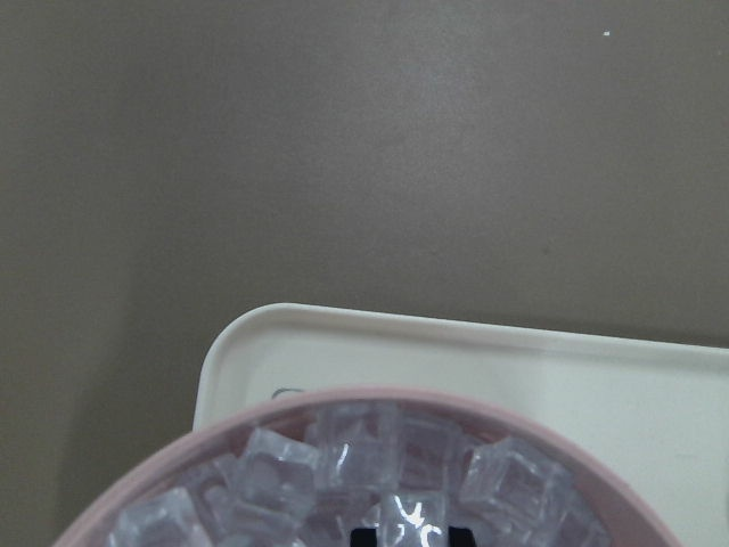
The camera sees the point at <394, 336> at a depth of 239 mm.
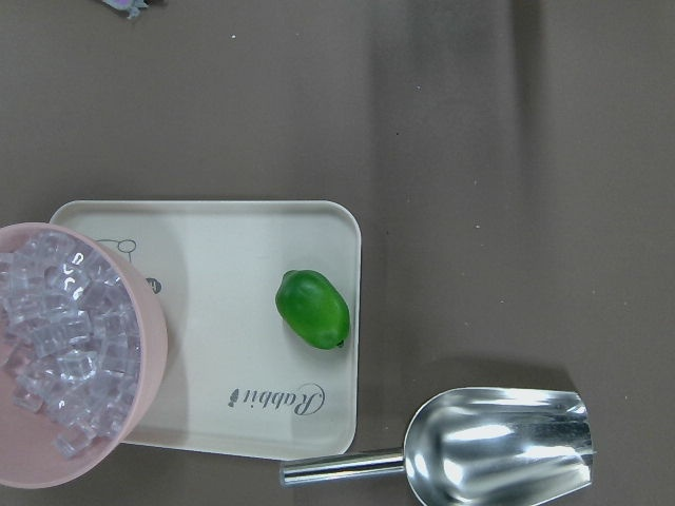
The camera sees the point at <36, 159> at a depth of 492 mm.
